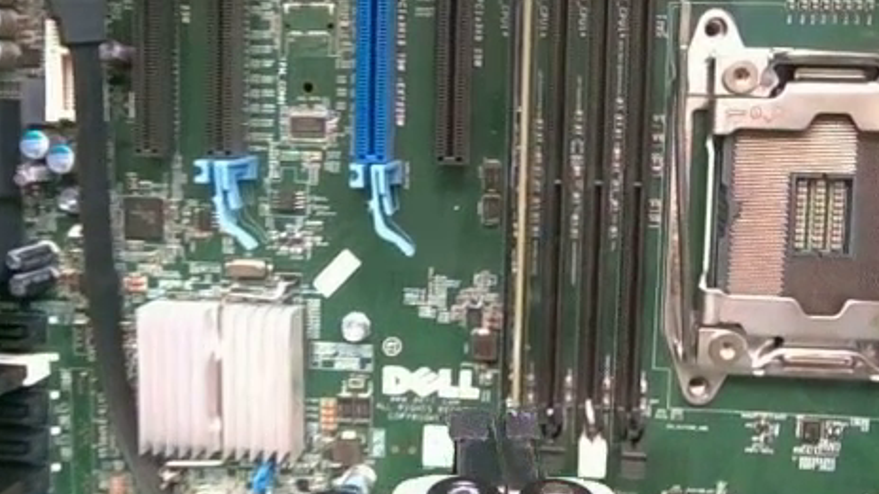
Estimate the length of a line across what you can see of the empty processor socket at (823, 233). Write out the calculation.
Physical size ≈ 8.4 cm
Opposite edges: (819, 378), (830, 51)
Size in the image = √((830 - 819)² + (378 - 51)²) = 327 px
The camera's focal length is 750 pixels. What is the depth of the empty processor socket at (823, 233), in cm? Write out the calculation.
Distance from the camera = focal length × physical size / size in the image = 750 × 8.4 / 327 = 19.3 cm
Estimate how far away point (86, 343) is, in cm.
21.5
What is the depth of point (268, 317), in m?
0.200
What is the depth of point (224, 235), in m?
0.209
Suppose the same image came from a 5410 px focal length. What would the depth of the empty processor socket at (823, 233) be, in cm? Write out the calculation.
Distance from the camera = focal length × physical size / size in the image = 5410 × 8.4 / 327 = 139.0 cm
